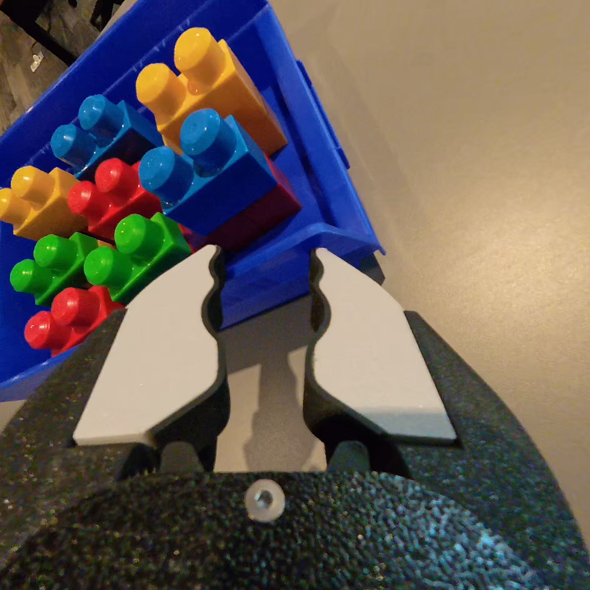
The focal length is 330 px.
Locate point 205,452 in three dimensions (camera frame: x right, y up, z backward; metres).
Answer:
(-0.064, -0.110, -0.231)

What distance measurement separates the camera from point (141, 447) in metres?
0.061

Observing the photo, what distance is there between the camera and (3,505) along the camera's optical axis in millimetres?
50

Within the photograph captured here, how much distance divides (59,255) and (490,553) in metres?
0.272

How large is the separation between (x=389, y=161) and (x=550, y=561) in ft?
0.695

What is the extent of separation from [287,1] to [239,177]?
0.232 metres

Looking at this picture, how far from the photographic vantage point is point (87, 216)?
0.224m

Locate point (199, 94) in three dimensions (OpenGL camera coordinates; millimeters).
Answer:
(-59, 124, -191)

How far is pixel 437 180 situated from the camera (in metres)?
0.205

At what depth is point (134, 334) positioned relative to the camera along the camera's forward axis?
0.082m

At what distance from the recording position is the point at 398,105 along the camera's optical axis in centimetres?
22.4

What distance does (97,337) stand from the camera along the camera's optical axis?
81mm

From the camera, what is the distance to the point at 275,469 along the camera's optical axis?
0.698ft

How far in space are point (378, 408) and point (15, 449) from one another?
0.070 m

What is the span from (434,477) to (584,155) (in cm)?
20.1

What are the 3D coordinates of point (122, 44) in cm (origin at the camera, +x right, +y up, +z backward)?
(-12.4, 18.0, -21.6)

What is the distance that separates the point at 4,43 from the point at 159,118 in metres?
4.328

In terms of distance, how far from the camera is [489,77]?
0.204 metres
